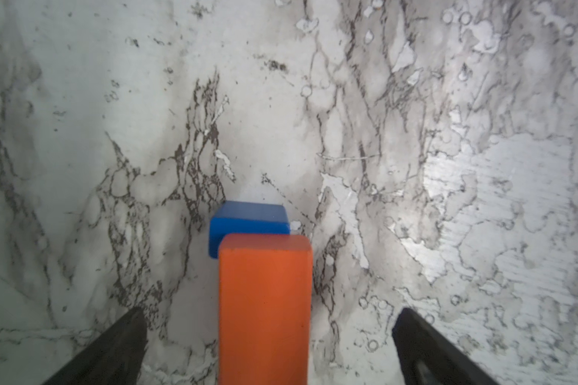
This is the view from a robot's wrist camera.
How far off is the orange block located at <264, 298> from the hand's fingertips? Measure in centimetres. 2 cm
